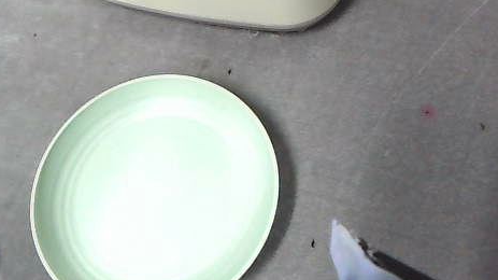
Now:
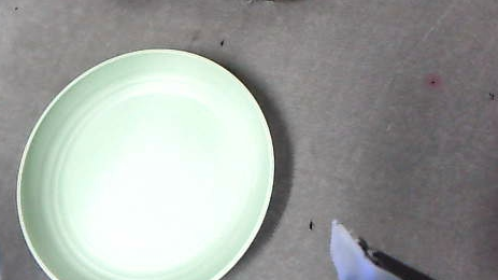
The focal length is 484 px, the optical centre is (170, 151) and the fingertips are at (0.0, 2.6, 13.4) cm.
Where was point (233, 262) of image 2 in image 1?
[238, 276]
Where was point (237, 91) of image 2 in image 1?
[244, 114]
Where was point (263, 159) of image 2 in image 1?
[267, 178]
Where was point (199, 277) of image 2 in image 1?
out of view
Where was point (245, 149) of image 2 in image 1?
[251, 169]
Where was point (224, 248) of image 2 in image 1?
[228, 263]
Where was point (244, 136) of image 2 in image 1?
[250, 157]
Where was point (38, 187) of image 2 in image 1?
[50, 202]
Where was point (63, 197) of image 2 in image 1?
[74, 212]
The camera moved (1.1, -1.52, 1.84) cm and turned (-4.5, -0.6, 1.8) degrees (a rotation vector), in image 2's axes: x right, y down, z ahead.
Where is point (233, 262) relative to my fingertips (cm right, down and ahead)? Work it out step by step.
Match in image 1: (238, 276)
Lens distortion: small
With the camera's turn undone = (238, 276) rotated by (4.5, 0.6, -1.8) degrees = (245, 234)
Disparity in y = 234 - 262 = -28 px
Pixels from centre = 234 - 151 = 83 px
Depth = (focal length · move down - pixels from centre · move ahead) / disparity = (484 · (-1.52) - 83 · 1.84) / (-28) = (-735.68 - 152.72) / (-28) = -888.4 / (-28) = 31.7 cm
Right of the camera = (x - centre x) · depth / focal length = (233 - 170) · 31.7 / 484 = 4.1 cm
Down from the camera = (y - centre y) · depth / focal length = (262 - 151) · 31.7 / 484 = 7.3 cm
From the fingertips = (right, down, depth) - fingertips = (4.1, 7.3, 31.7) - (0.0, 2.6, 13.4) = (4.1, 4.7, 18.3) cm
Between the fingers? no
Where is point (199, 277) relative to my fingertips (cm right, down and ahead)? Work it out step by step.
Match in image 1: out of view, so can't triangulate
Depth ≈ 32.5 cm
Right of the camera = (x - centre x) · depth / focal length = (199 - 170) · 32.5 / 484 = 1.9 cm
Down from the camera = (y - centre y) · depth / focal length = (277 - 151) · 32.5 / 484 = 8.5 cm
From the fingertips = (right, down, depth) - fingertips = (1.9, 8.5, 32.5) - (0.0, 2.6, 13.4) = (1.9, 5.9, 19.1) cm
Between the fingers? no
